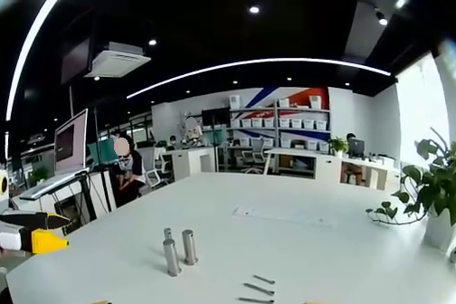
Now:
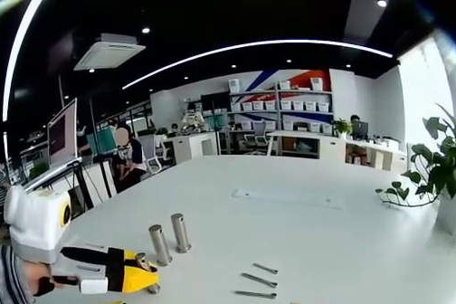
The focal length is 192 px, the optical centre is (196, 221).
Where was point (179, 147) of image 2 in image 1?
[178, 161]
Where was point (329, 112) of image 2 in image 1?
[327, 130]
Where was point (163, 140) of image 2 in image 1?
[162, 153]
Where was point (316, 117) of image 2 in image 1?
[313, 135]
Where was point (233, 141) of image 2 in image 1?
[231, 157]
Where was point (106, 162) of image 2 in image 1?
[106, 171]
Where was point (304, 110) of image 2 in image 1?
[302, 128]
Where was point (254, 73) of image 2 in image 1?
[255, 90]
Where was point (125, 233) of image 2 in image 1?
[132, 245]
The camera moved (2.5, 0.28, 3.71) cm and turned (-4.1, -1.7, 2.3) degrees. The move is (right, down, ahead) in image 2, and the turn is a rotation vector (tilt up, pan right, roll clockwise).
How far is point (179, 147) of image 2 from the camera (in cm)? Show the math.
Match in image 1: (178, 161)
Lens distortion: small
Corrected for the turn = (178, 161) rotated by (4.1, 1.7, -2.3) degrees = (181, 146)
Disparity in x = 181 - 179 = 2 px, too small to triangulate
Depth by eye ≈ 345.9 cm
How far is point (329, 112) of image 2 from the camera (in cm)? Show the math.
Match in image 1: (327, 130)
Lens distortion: too large to triangulate
Depth by eye ≈ 337.7 cm
